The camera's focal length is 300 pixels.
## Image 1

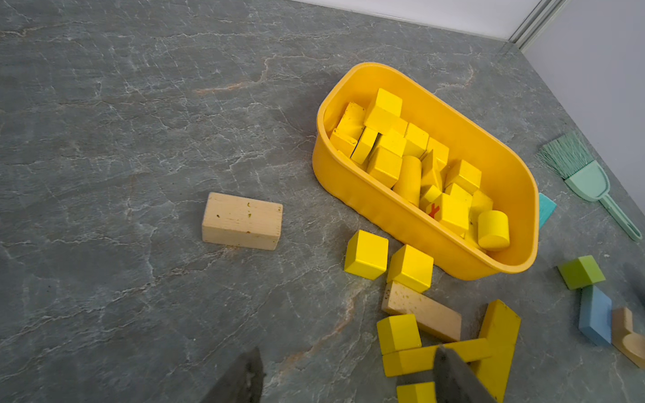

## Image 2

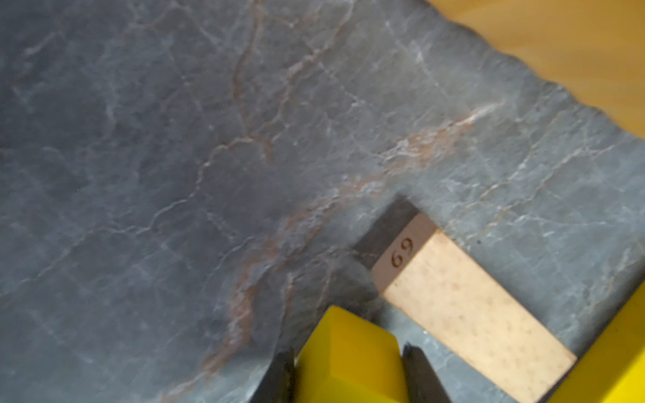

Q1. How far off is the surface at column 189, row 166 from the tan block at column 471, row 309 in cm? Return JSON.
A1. {"estimate_cm": 9.1}

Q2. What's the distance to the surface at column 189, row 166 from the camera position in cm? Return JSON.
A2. {"estimate_cm": 8.6}

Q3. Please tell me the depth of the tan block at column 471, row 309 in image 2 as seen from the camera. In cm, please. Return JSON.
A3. {"estimate_cm": 9.0}

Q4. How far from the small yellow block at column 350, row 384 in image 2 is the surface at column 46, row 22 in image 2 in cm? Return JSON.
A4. {"estimate_cm": 10.6}

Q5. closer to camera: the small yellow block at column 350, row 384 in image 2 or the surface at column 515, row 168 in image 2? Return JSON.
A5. {"estimate": "small yellow block at column 350, row 384 in image 2"}

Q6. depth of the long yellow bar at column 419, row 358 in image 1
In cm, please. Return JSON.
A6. {"estimate_cm": 23.6}

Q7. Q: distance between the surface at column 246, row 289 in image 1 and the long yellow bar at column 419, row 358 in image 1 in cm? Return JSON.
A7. {"estimate_cm": 14.7}

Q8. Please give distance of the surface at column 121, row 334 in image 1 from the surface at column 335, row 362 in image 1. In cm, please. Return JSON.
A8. {"estimate_cm": 15.4}

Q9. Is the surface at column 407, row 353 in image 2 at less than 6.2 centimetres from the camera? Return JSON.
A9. {"estimate": false}

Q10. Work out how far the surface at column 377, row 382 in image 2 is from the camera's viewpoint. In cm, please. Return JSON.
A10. {"estimate_cm": 7.6}

